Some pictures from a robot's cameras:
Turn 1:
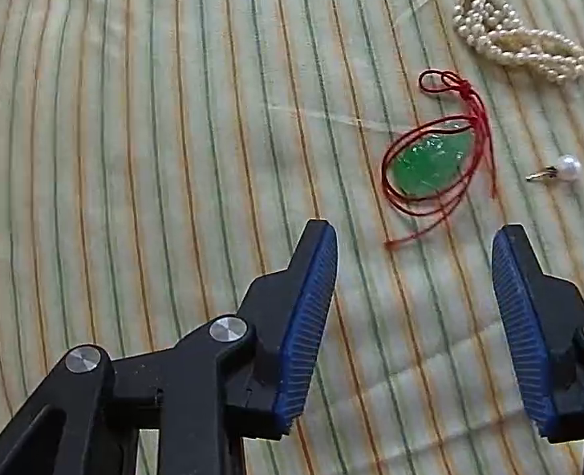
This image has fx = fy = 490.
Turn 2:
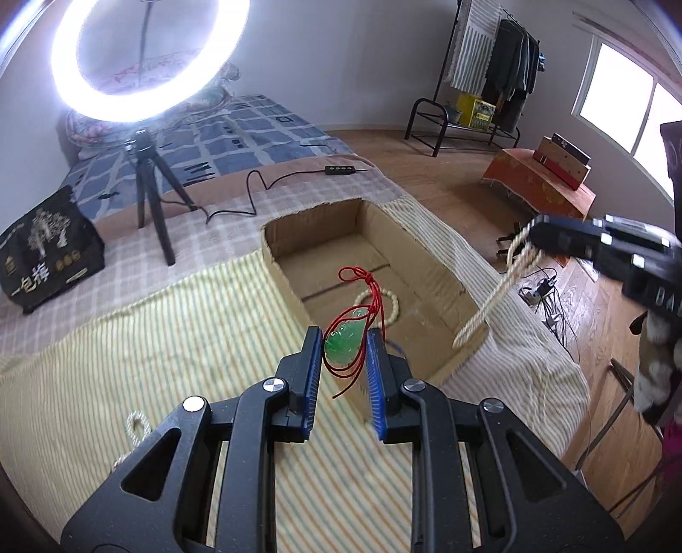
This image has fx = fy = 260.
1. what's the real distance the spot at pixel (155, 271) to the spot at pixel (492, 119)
They're about 2.660m apart.
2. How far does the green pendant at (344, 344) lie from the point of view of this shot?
Approximately 0.117m.
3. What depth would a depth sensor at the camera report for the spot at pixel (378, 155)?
Somewhere near 1.502m.
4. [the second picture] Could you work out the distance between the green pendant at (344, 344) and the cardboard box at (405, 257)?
Roughly 0.255m.
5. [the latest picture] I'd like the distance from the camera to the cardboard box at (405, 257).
Somewhere near 0.353m.
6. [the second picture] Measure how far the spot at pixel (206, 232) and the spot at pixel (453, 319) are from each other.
They're about 0.386m apart.
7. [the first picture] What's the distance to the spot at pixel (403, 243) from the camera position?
It's about 0.144m away.
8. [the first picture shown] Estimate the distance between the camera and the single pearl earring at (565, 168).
Close to 0.143m.
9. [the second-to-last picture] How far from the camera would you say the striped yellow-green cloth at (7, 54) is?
The striped yellow-green cloth at (7, 54) sits about 0.155m away.
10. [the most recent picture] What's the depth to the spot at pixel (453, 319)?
Looks like 0.307m.
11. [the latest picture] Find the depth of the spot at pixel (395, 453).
0.211m from the camera.
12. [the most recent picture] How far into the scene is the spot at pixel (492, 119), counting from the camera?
It's roughly 1.850m from the lens.
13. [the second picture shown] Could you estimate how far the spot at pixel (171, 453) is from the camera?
Depth: 0.047m.
